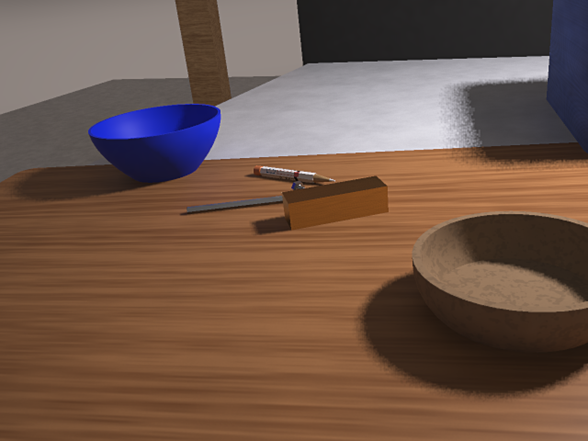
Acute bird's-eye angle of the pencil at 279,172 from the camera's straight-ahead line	53 degrees
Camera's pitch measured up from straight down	66 degrees
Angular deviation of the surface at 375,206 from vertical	0 degrees
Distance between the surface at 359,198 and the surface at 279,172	11.8 cm
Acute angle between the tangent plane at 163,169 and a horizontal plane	52 degrees
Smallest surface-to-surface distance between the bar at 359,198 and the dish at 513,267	8.8 cm
